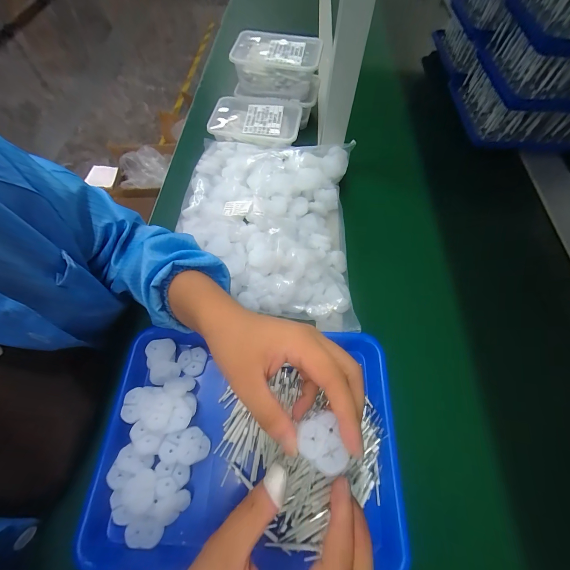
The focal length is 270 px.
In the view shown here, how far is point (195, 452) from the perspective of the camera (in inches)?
12.05

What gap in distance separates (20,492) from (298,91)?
27.17 inches

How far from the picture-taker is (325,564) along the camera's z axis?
158 millimetres

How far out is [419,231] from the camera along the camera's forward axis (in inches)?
33.05

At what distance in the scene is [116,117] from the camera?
4.773 ft

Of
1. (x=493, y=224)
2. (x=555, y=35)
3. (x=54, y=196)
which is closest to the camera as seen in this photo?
(x=54, y=196)

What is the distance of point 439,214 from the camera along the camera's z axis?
780 millimetres

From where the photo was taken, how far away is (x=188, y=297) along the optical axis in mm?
274

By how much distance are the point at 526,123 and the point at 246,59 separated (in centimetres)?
57.4

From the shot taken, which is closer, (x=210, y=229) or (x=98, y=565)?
(x=98, y=565)

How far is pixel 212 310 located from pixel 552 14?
2.411 ft

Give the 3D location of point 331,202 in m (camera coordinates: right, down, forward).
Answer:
(0.083, -0.148, 0.476)

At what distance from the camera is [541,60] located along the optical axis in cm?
47.0

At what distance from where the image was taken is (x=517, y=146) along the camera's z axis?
56.7 centimetres

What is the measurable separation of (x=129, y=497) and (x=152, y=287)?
22.2 centimetres

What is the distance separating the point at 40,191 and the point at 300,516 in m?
0.398

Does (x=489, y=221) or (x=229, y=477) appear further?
(x=489, y=221)

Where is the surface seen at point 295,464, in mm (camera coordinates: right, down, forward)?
(12, 198, 295)

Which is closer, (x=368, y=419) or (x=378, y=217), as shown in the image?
(x=368, y=419)

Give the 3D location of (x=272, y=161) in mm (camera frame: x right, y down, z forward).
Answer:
(-20, -206, 447)

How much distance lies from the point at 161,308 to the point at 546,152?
2.616 ft

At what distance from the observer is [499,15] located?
58.0 cm

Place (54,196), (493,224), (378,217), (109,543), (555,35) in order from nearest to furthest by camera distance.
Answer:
(54,196)
(109,543)
(555,35)
(493,224)
(378,217)
